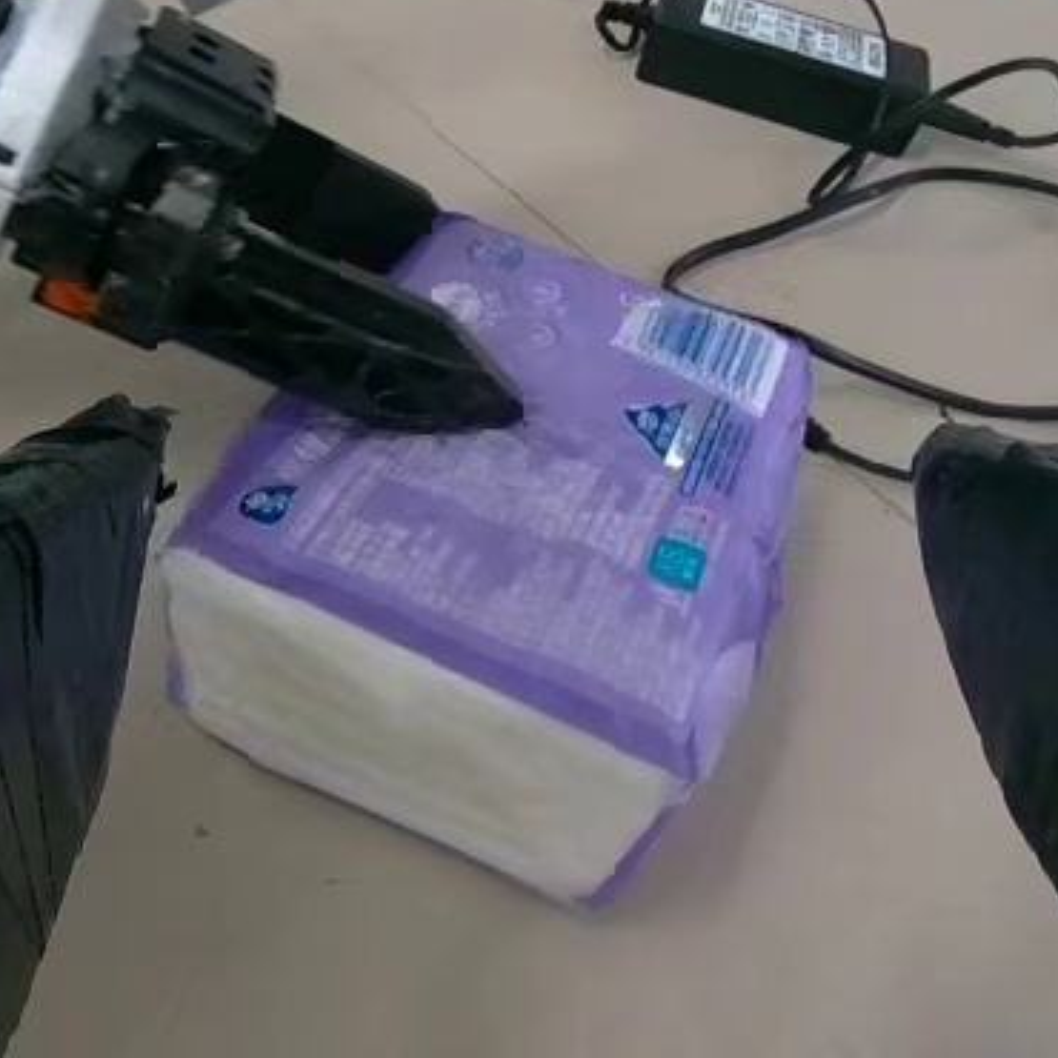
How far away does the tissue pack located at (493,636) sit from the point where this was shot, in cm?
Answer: 18.1 cm
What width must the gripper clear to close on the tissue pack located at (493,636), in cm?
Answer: 9.9 cm
